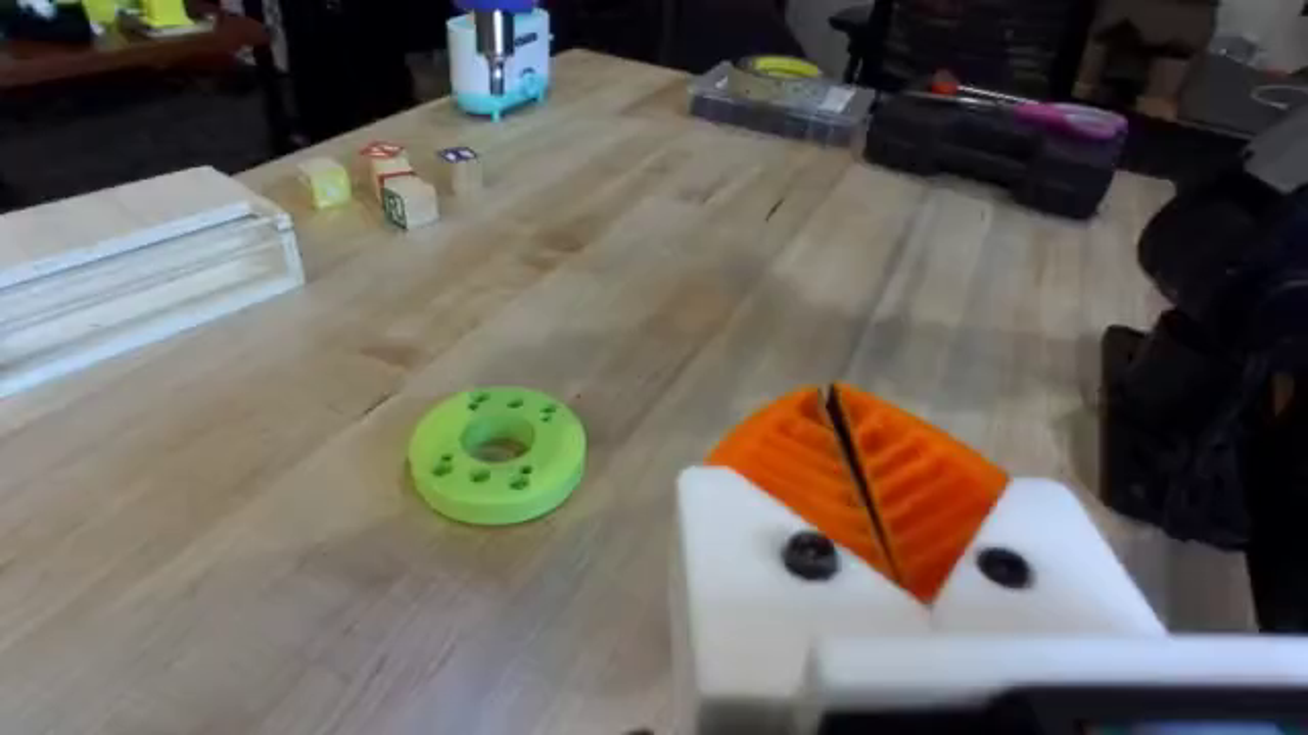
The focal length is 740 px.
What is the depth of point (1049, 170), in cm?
69.7
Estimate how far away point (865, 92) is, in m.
0.866
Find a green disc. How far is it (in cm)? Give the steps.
Location: (497, 446)
Endpoints: (409, 456), (583, 456)
Size in the image = 583 − 409 = 174 px
True size ≈ 8.5 cm
Depth = focal length × true size / size in the image = 740 × 8.5 / 174 = 36.1 cm
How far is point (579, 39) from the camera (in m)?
1.664
